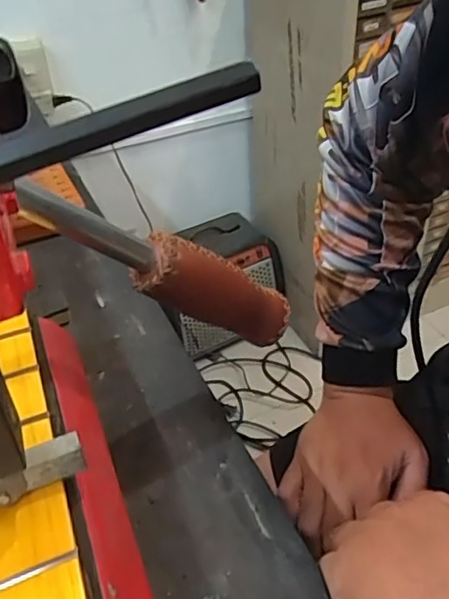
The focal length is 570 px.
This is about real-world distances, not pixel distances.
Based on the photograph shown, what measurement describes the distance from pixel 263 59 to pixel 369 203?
27.18 inches

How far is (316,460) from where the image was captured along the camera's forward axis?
19.31 inches

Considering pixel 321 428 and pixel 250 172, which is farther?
pixel 250 172

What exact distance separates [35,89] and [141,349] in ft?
2.740

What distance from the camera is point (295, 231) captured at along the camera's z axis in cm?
132.5

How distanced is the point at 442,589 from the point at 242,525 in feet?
0.344

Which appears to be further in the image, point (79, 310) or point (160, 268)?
point (79, 310)

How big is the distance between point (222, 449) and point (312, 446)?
0.576 feet

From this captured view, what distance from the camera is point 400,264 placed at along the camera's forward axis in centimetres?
50.0

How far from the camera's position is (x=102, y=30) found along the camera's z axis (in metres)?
1.091

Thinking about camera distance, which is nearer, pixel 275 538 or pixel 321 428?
pixel 275 538

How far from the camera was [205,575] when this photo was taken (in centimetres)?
29.4

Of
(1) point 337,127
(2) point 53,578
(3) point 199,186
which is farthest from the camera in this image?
(3) point 199,186

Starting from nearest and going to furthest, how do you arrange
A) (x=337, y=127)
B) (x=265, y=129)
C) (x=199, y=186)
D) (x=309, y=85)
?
(x=337, y=127), (x=309, y=85), (x=265, y=129), (x=199, y=186)

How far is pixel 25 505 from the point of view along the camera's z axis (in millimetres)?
226

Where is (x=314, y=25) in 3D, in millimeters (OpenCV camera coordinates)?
(170, -513, 1028)

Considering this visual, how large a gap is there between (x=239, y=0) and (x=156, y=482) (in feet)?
3.591

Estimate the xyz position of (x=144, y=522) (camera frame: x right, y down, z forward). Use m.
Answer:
(-0.043, 0.119, 0.316)

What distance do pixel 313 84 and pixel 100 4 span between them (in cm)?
43.6

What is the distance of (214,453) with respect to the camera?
1.133ft

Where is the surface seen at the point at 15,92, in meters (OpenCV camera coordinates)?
(-0.051, -0.050, 0.134)

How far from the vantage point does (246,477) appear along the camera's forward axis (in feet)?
1.101

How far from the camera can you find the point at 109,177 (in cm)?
127.2
